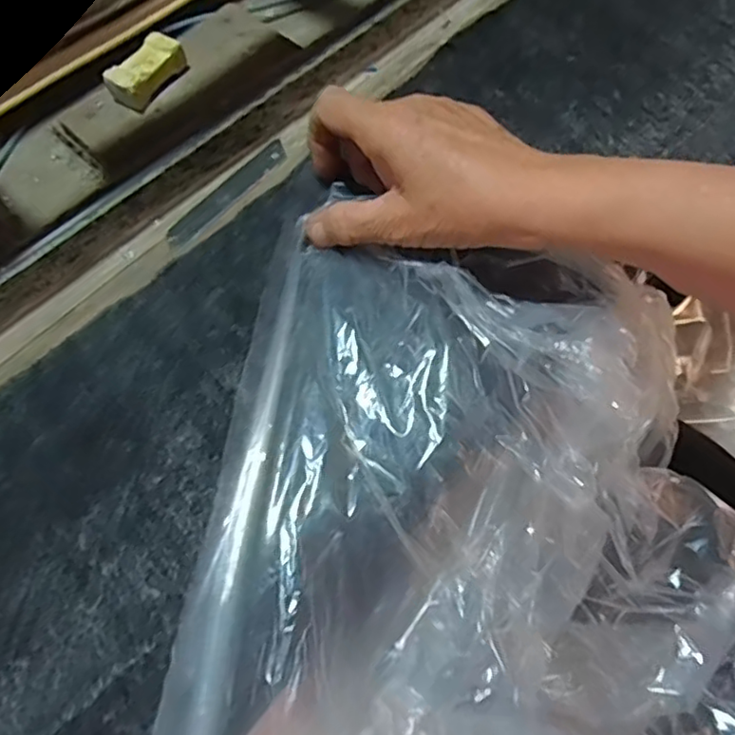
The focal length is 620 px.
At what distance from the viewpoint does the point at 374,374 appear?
1.000 ft

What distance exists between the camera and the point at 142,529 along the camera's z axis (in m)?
0.286

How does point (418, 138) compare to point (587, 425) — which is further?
point (418, 138)

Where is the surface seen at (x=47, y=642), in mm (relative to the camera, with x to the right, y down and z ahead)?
(-136, 117, 266)

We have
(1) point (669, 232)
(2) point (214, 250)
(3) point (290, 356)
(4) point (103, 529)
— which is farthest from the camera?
(2) point (214, 250)

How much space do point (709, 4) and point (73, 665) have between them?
1.760ft

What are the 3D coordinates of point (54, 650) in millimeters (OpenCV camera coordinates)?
(-133, 120, 264)

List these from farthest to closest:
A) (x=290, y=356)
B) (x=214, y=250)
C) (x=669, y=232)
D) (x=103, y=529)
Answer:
(x=214, y=250)
(x=290, y=356)
(x=103, y=529)
(x=669, y=232)

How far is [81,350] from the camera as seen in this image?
329mm

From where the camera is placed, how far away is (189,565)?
10.99 inches

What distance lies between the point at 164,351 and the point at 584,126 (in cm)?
28.0

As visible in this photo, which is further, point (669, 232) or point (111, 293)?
point (111, 293)

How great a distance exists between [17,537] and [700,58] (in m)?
0.480

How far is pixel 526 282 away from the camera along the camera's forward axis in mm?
330

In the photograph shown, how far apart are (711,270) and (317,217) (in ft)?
0.633

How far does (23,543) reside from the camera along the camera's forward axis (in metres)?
0.285

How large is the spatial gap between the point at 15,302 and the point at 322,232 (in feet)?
0.553

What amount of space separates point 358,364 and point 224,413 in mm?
71

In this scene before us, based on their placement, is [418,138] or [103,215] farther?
[103,215]

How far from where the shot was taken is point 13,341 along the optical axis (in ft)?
1.108

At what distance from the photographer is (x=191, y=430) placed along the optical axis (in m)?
0.307

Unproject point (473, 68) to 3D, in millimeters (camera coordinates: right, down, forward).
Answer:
(69, -195, 407)

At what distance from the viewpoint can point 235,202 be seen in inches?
14.64
